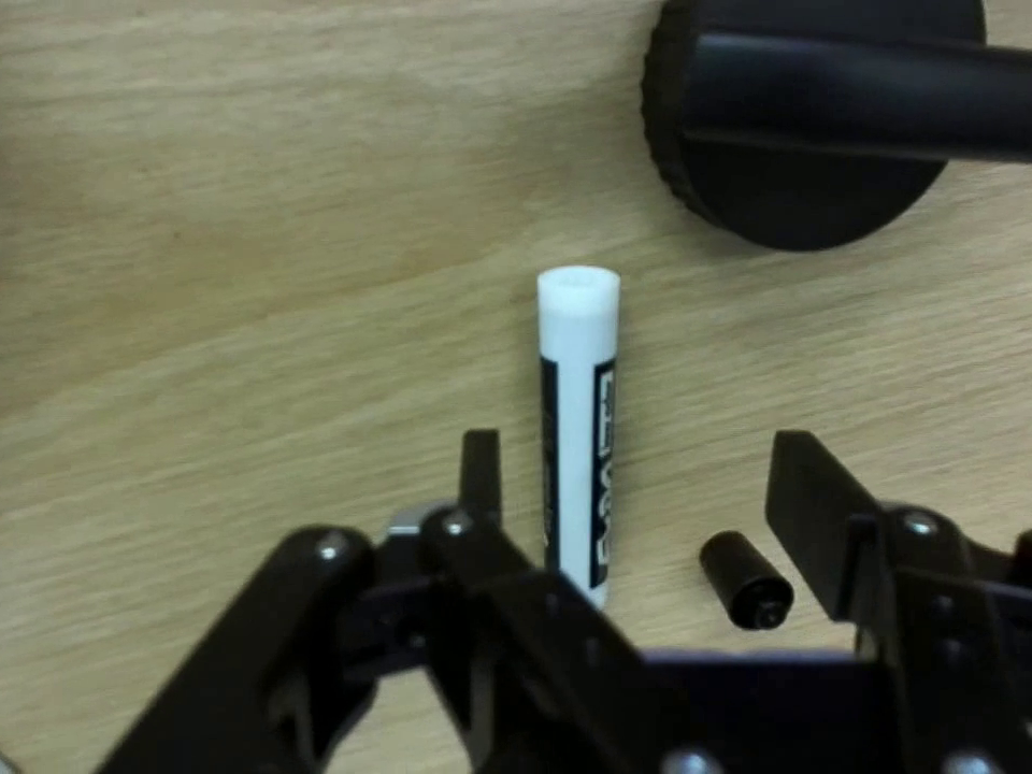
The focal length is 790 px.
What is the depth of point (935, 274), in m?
0.207
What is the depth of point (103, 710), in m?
0.211
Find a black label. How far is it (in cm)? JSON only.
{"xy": [605, 374], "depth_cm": 18.1}
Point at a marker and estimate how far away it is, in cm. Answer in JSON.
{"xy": [576, 288], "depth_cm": 17.1}
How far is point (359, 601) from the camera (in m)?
0.111
